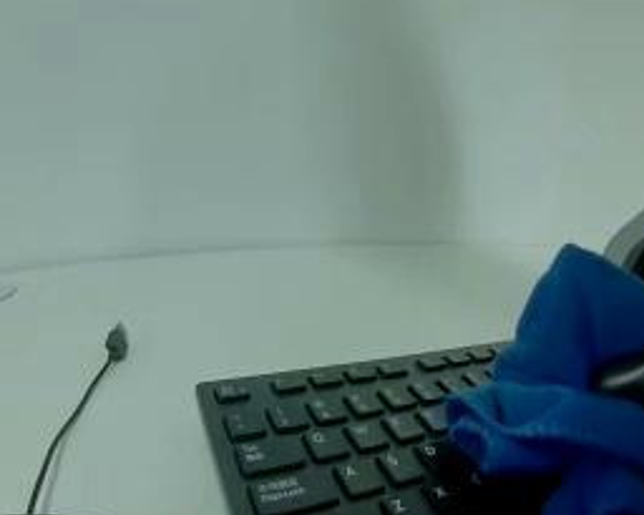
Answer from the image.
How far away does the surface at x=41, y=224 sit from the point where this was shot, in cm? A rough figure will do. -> 38 cm or so.
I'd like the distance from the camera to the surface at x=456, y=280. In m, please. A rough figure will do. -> That's 0.46 m.
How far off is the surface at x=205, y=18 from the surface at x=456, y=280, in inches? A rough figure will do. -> Straight line: 17 in.
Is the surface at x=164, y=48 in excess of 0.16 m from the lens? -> Yes
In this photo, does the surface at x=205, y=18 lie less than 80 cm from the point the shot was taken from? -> Yes
